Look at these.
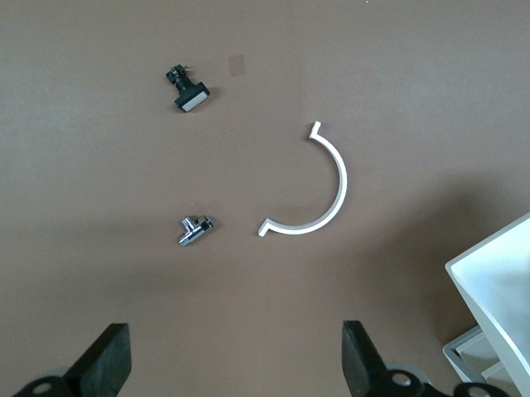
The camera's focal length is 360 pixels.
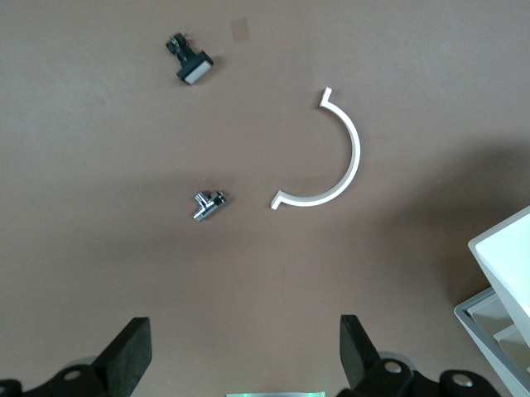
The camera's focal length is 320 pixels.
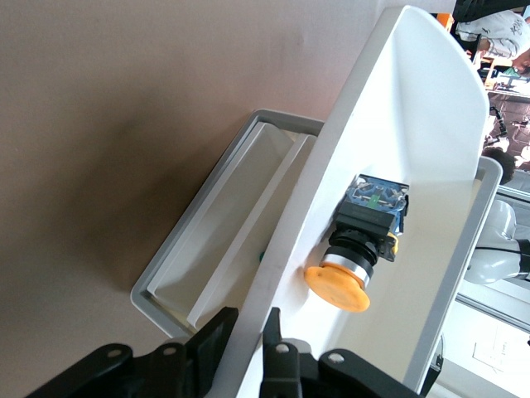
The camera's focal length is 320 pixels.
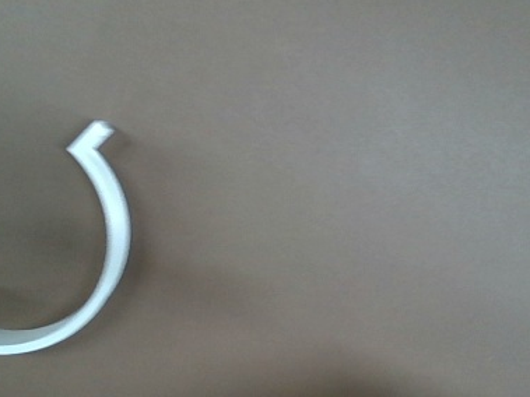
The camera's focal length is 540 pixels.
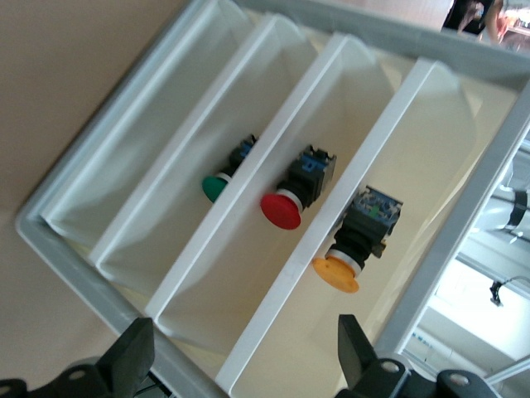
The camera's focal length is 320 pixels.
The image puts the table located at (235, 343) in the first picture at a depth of 60.1 cm.
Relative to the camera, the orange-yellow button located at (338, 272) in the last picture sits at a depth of 22.1 cm.
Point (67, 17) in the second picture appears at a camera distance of 45.4 cm.
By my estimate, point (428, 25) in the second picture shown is 44.0 cm from the camera.
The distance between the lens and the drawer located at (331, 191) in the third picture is 21.4 cm.
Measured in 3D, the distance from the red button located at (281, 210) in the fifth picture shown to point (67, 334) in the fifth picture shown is 33.1 cm.
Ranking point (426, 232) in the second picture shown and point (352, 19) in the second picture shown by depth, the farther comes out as point (426, 232) in the second picture shown.
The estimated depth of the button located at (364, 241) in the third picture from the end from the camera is 21.2 cm.
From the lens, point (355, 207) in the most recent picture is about 22.0 cm away.
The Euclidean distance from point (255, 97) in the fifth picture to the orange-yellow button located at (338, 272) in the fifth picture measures 17.8 cm.
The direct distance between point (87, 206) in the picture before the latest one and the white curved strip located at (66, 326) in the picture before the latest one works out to 8.1 cm.
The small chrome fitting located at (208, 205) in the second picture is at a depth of 50.1 cm.
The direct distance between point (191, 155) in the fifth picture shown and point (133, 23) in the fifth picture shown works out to 12.1 cm.
